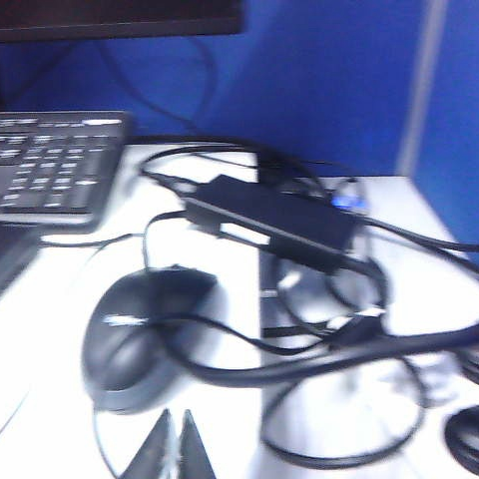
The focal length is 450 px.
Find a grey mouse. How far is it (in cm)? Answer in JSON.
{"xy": [127, 368], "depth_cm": 20.6}
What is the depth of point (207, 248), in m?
0.338
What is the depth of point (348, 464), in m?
0.180
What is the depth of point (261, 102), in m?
0.559
